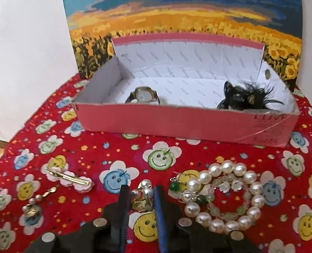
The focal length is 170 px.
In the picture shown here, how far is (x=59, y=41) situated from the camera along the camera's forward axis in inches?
15.33

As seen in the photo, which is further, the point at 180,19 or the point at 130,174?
the point at 180,19

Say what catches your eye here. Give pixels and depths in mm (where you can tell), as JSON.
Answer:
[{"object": "pink box", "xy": [185, 123], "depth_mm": 182}, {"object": "sunflower painting", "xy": [182, 8], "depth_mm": 258}, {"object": "pearl bracelet", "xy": [224, 200]}, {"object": "dangling pearl earring", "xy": [32, 211], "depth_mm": 137}, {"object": "gold hair clip", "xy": [68, 178], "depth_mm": 165}, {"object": "pearl-and-gold earring", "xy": [142, 200], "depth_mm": 116}]

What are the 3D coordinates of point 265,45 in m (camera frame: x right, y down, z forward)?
(0.211, -0.160, 0.252)

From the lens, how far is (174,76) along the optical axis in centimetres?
32.6

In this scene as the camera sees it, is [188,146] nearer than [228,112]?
No

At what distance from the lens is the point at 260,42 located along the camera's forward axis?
0.753ft

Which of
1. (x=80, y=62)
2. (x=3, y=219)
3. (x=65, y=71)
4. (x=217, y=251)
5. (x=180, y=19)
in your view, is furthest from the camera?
(x=65, y=71)

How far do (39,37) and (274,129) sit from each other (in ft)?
1.948

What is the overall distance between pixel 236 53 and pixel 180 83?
11.9 cm

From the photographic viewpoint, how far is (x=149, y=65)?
1.057 ft

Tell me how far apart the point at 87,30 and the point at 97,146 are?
273mm

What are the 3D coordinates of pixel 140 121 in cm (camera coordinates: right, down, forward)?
(-1.8, -0.6, 19.4)

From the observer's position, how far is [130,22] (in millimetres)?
294

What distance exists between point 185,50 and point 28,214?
1.116 feet

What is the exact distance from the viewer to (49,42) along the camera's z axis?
393 millimetres

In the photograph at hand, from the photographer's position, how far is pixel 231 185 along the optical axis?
0.146m

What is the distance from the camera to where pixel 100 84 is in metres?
0.273
